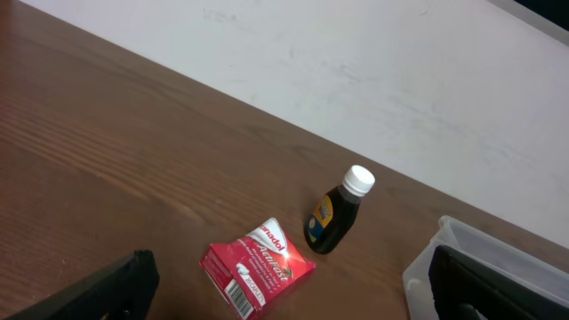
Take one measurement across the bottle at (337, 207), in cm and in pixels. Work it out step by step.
Actual span ≈ 4.2 cm
Edges: (323, 197), (354, 220)
Span in pixels = √((354 - 323)² + (220 - 197)²) = 39 px
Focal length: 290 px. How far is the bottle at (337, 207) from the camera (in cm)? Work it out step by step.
Depth = focal length × actual span / span in pixels = 290 × 4.2 / 39 = 31.2 cm
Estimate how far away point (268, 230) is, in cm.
29.1
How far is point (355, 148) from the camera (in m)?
0.63
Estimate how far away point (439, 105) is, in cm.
56.9
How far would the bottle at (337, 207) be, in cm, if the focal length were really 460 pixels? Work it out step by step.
Depth = focal length × actual span / span in pixels = 460 × 4.2 / 39 = 49.5 cm
